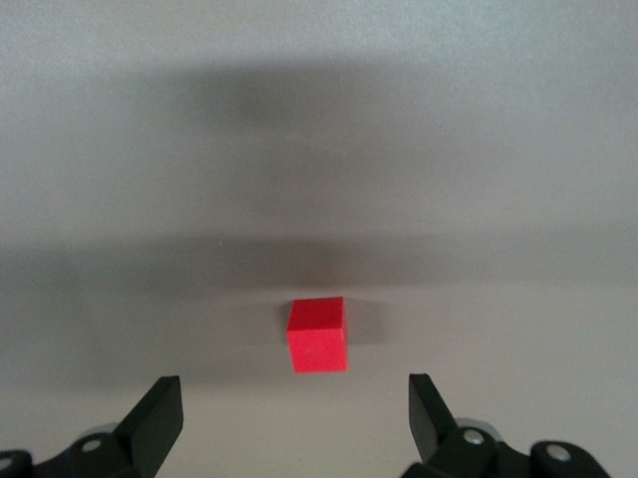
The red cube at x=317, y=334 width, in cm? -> 3.7
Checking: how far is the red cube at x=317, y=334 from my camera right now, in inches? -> 9.5
